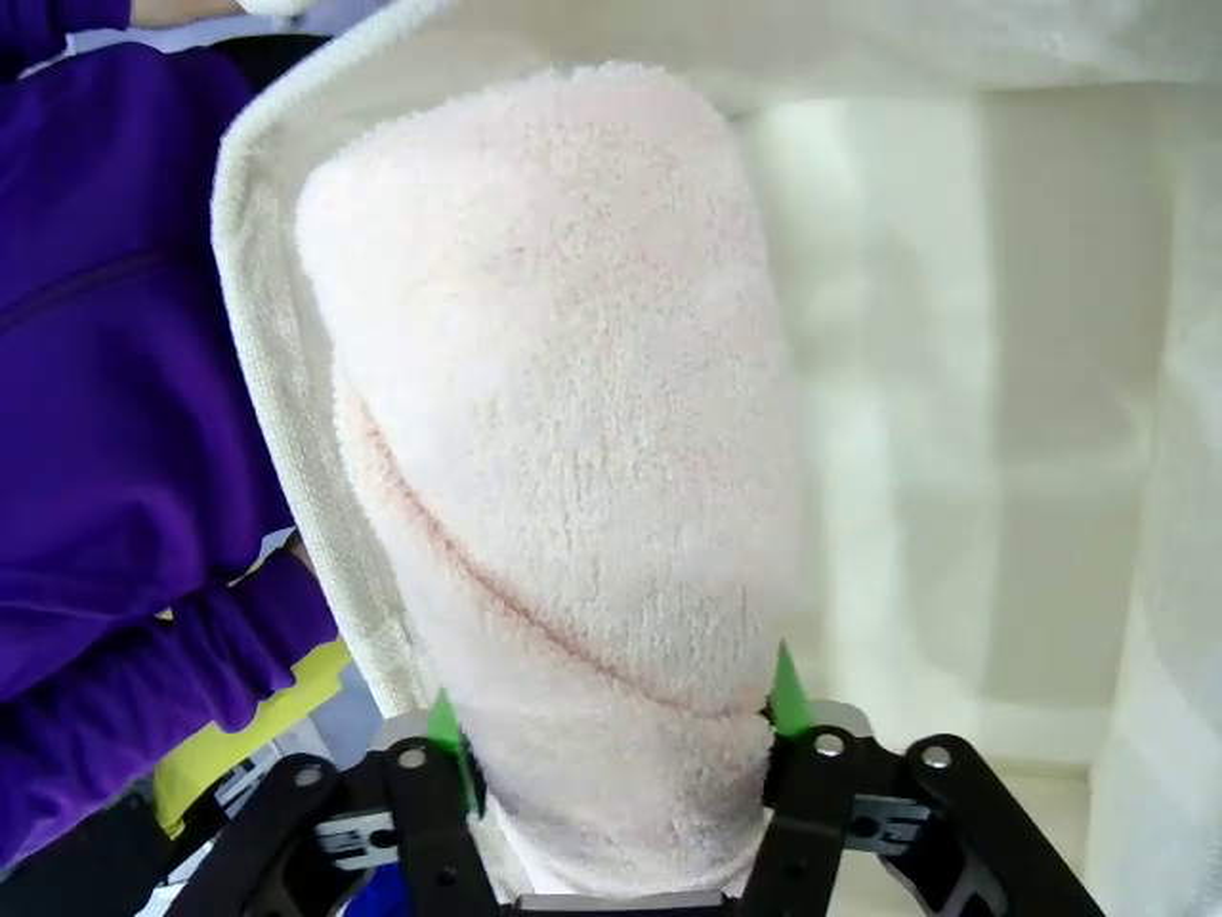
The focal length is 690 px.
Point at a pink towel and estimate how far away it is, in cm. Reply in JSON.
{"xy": [564, 400], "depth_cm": 8.2}
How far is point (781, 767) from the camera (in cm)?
10.7
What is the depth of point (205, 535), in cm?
36.9
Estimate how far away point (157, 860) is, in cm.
102.2
